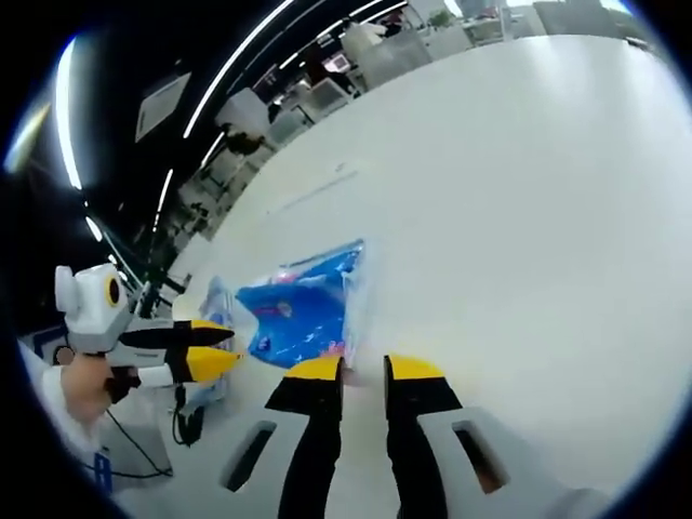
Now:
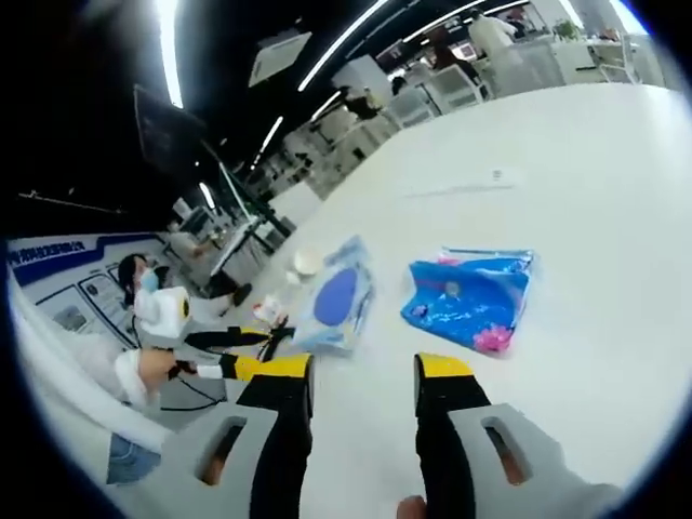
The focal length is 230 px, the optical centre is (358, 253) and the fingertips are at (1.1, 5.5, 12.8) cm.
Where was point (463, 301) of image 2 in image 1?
[299, 321]
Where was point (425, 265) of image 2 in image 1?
[250, 291]
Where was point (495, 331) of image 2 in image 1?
[335, 348]
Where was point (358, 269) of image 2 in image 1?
[223, 312]
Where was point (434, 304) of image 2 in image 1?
[274, 333]
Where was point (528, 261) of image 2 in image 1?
[358, 250]
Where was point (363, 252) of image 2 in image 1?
[224, 292]
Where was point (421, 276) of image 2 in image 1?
[254, 304]
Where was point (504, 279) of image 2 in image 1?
[323, 282]
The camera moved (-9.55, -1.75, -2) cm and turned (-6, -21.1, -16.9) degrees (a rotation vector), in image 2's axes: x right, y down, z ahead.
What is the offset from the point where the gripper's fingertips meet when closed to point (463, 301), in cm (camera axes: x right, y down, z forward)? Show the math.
Same point in image 1: (299, 321)
Lens distortion: too large to triangulate
Depth by eye ≈ 20.6 cm
Right of the camera ≈ 10.4 cm
Down from the camera ≈ 4.7 cm
Offset = (right, down, depth) − fingertips = (10.4, 4.7, 20.6) − (1.1, 5.5, 12.8) = (9.3, -0.8, 7.8) cm
Would closing now pinch that exact spot? no
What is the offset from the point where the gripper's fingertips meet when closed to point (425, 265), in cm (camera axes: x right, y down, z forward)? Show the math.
Same point in image 1: (250, 291)
Lens distortion: too large to triangulate
Depth by eye ≈ 22.6 cm
Right of the camera ≈ 6.8 cm
Down from the camera ≈ 1.2 cm
Offset = (right, down, depth) − fingertips = (6.8, 1.2, 22.6) − (1.1, 5.5, 12.8) = (5.7, -4.3, 9.8) cm
Would closing now pinch that exact spot? no
